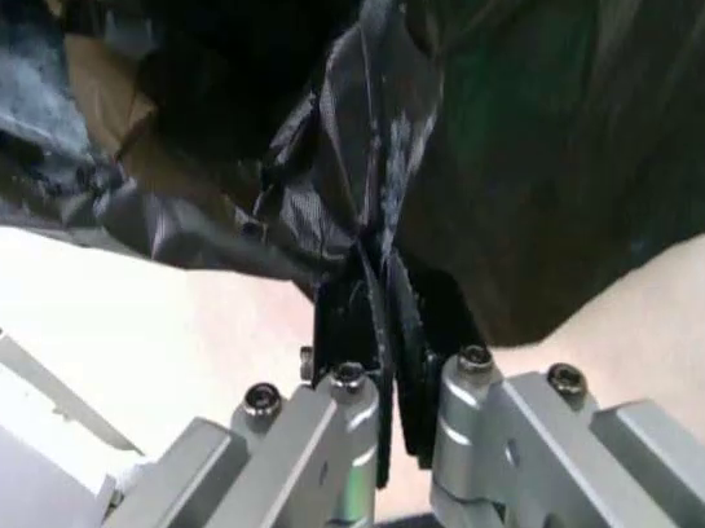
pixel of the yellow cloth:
No yellow cloth in this image
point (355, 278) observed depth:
123 millimeters
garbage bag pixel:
(524, 144)
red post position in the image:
Not visible
